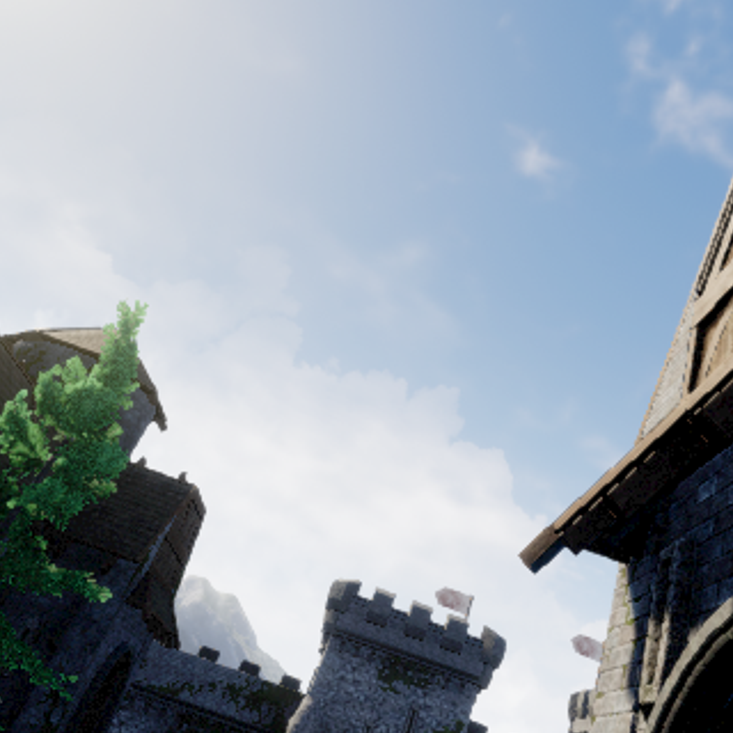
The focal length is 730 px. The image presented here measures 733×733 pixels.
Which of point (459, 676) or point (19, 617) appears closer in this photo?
point (19, 617)

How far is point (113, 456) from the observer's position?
16.1 meters

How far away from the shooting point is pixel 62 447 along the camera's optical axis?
51.1 feet

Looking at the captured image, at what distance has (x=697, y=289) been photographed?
7432mm

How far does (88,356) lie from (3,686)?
10.6m

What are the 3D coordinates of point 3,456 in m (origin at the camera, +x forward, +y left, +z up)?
(19.80, 8.73, -2.16)

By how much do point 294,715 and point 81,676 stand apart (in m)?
26.6

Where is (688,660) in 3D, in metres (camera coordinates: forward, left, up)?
(4.40, -2.02, -1.83)

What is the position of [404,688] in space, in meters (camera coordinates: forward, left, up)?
(46.70, -2.75, -19.89)

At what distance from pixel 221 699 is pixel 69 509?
37907 mm

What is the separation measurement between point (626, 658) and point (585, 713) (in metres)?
53.9

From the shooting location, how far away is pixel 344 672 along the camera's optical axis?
47.0 metres

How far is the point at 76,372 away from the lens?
56.7 feet

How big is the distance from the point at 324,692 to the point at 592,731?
43650 millimetres

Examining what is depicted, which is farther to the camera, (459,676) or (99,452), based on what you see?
(459,676)

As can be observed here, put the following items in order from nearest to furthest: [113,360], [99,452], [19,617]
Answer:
[99,452] < [113,360] < [19,617]

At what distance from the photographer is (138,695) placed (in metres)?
48.9

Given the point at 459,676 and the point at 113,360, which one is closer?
the point at 113,360

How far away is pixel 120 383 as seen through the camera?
16.9 metres

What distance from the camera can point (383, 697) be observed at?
46436mm

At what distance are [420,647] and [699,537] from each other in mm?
45032

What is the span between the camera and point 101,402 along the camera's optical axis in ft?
53.4

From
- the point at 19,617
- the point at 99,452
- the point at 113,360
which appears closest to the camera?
the point at 99,452
